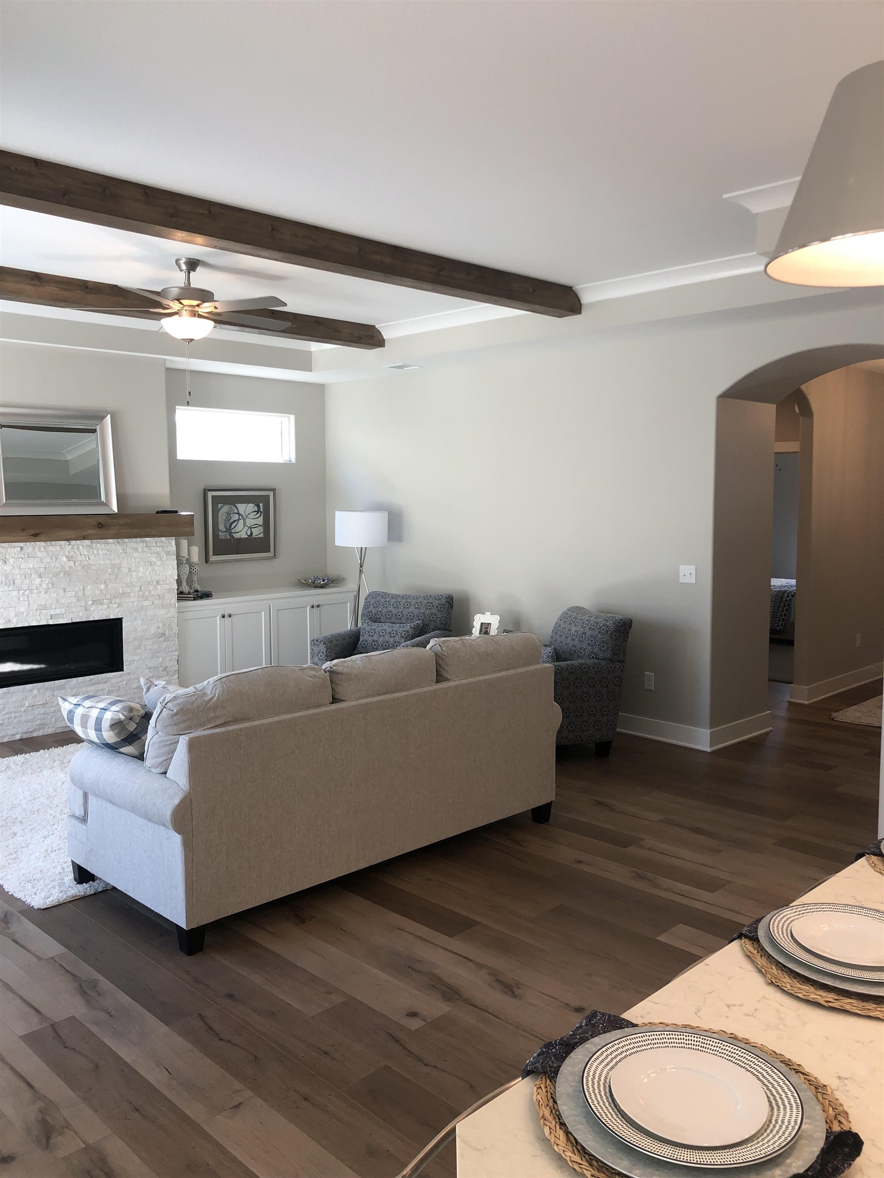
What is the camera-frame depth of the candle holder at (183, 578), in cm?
784.2
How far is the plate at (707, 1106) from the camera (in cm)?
119.7
